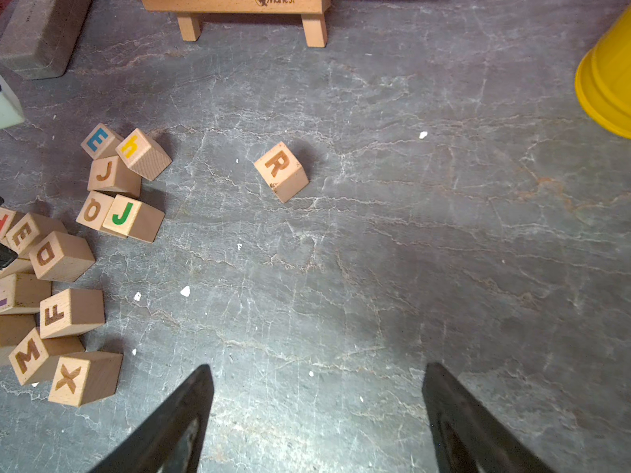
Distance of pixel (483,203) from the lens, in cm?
The camera is 20.3 cm from pixel (483,203).
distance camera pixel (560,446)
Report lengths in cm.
16.2 cm from the camera.
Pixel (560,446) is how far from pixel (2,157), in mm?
It comes to 593 mm.
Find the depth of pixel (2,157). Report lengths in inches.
12.7 in, roughly.
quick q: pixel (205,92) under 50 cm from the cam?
yes
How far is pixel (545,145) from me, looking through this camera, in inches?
About 8.0 in from the camera.
